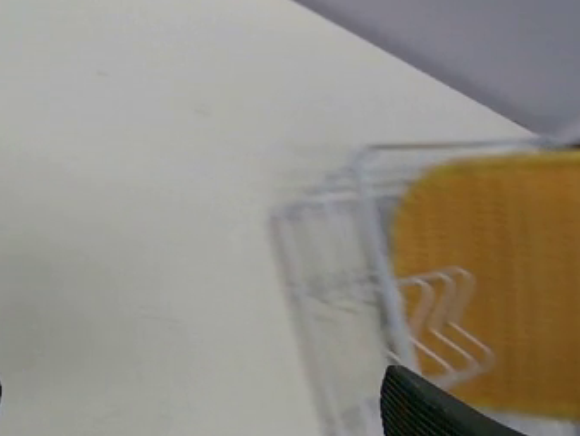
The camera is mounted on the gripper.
The photo places the rack at column 353, row 395 at a depth of 548 millimetres.
The z-distance from the camera to the orange plate at column 534, row 281 is 526 millimetres.
Along the depth axis, the spot at column 448, row 252 lies beyond the spot at column 14, row 312 by 182 millimetres.
